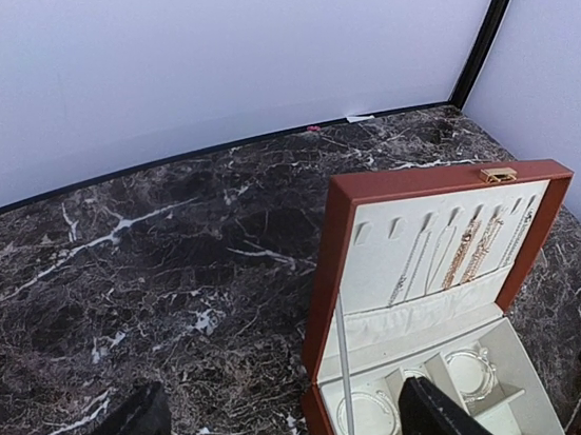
[request] Range to the gold clasp? Answer in centimeters. Leave out the unit.
[reply] 20.3
[request] How far does the box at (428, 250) sit to either side of the jaws? Answer in centimeters. Leave out the unit. Use signs: + is right.
[reply] +10.6
[request] Camera view: the gold clasp left or right of the gripper?
[reply] right
[request] In the camera's picture, would you move the gripper up or down to point at the gold clasp?
[reply] up
[request] How much approach distance remains between the fingertips and the box? Answer in centimeters. Leave out the unit.
[reply] 15.1
